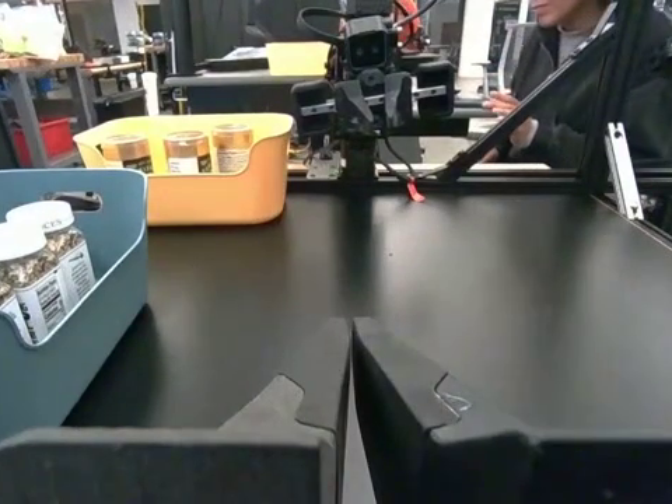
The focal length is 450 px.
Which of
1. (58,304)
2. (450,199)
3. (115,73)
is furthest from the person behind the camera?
(115,73)

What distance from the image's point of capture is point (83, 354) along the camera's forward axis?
0.978 ft

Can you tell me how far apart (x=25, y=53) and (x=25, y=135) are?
521mm

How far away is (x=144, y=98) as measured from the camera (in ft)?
14.75

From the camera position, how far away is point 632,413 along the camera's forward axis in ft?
1.03

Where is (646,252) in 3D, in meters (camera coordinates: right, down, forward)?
(0.353, 0.001, 0.535)

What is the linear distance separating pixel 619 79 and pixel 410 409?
76.3cm

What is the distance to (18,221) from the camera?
1.072ft

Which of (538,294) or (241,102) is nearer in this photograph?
(538,294)

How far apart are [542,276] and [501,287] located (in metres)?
0.05

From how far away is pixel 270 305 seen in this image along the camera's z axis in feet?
1.41

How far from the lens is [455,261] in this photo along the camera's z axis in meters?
0.52

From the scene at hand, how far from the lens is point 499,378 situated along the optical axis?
34.3 cm

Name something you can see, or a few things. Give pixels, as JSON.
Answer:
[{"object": "person", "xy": [534, 67]}]

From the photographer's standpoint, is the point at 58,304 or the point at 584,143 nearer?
the point at 58,304

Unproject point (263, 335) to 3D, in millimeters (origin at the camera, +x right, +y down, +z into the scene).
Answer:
(-63, 72, 388)

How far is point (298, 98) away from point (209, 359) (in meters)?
0.33

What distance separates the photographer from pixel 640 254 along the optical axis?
53.1cm
